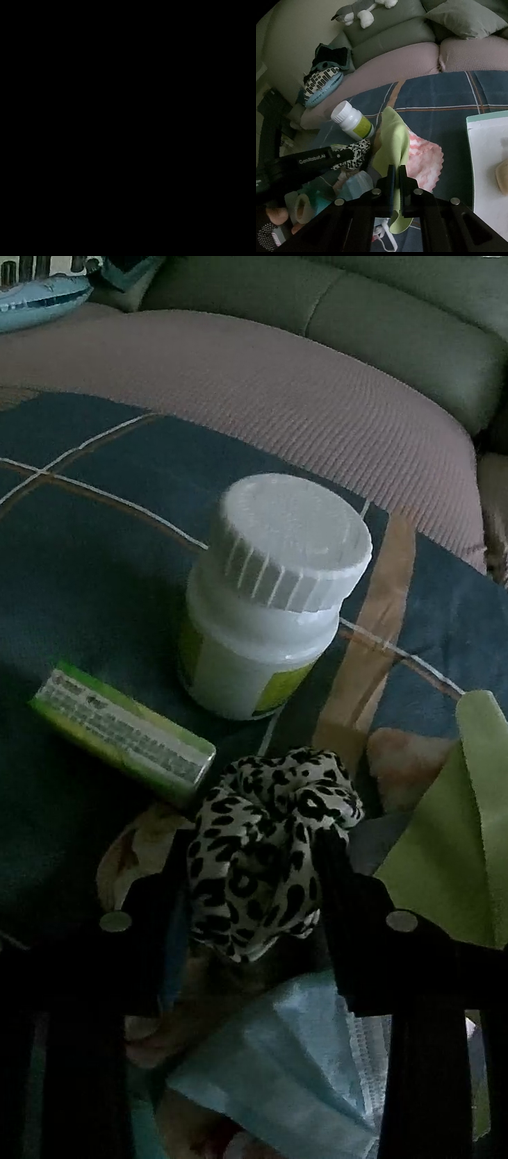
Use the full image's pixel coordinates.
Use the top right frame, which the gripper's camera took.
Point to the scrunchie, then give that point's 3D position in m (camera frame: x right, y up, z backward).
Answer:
(359, 151), at (-0.041, -0.045, -0.210)

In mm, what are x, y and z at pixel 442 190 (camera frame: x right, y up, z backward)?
(82, -89, -131)

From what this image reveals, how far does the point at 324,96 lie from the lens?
2.961 ft

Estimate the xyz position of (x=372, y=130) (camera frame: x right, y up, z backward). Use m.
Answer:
(-0.022, -0.010, -0.289)

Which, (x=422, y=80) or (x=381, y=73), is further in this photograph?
(x=381, y=73)

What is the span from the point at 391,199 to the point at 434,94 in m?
0.251

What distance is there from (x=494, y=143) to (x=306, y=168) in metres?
0.247

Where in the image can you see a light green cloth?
[393,135]

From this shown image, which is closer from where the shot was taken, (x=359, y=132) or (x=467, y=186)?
(x=467, y=186)

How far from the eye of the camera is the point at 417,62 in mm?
454

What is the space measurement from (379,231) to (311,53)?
80.84 inches

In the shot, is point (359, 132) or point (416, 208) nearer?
point (416, 208)

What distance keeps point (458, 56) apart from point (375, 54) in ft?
2.416

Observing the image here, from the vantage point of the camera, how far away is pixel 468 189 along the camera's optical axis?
0.110 metres

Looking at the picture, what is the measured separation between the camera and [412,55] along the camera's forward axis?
52.4 centimetres

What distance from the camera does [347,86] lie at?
719 millimetres

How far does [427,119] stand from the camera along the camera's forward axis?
22.0cm

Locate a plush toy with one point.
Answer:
(358, 11)

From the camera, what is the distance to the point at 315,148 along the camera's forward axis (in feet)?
1.349

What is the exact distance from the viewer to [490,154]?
11.5 centimetres

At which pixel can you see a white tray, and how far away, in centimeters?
(490, 135), 12.9 centimeters
